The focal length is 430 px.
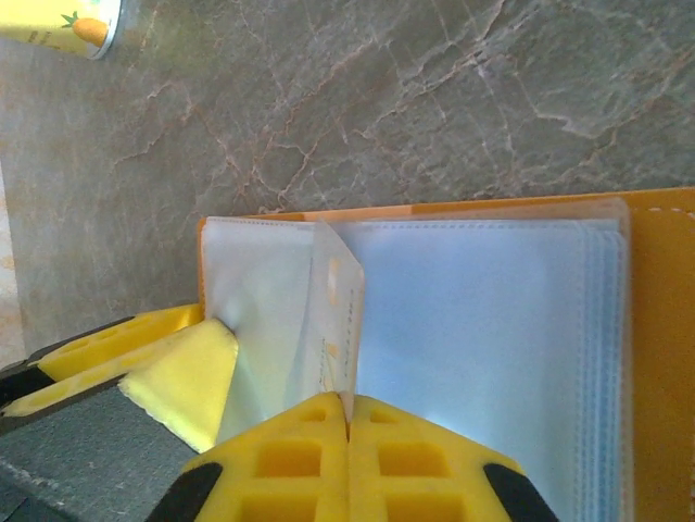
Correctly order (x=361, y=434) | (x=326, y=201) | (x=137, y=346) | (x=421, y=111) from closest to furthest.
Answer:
(x=361, y=434) → (x=421, y=111) → (x=326, y=201) → (x=137, y=346)

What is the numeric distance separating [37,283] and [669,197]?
0.467 meters

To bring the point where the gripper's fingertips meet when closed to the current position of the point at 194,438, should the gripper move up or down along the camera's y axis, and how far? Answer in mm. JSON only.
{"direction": "down", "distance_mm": 18}

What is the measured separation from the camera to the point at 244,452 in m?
0.067

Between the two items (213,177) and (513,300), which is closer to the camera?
(513,300)

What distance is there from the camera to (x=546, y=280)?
85 millimetres

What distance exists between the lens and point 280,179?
0.143 meters

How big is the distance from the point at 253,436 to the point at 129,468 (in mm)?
69

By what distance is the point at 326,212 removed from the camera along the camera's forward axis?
130 mm

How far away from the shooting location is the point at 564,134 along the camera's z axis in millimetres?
84

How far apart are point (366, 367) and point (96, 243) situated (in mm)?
229

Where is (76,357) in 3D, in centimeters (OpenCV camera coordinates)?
(-10.2, 3.7, 15.5)

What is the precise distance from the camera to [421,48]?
10.3 centimetres

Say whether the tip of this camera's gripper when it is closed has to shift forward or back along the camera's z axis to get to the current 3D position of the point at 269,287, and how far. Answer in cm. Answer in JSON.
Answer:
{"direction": "forward", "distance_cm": 4.8}

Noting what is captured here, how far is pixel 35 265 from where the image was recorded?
386mm

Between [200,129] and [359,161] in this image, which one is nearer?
[359,161]

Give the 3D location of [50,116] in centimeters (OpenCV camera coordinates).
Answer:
(-22.3, -10.4, 31.1)

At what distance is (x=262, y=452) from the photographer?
68 mm

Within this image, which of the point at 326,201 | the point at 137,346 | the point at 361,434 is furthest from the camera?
the point at 137,346

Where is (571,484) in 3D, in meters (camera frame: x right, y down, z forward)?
(0.044, 0.046, 0.085)

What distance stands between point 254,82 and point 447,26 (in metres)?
0.075

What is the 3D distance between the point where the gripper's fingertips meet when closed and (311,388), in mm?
39

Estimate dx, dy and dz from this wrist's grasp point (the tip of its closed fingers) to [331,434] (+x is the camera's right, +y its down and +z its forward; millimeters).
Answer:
(-4, -5, -21)

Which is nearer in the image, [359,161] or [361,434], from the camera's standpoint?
[361,434]

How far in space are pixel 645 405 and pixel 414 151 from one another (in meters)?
0.072

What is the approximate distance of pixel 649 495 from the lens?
0.077m
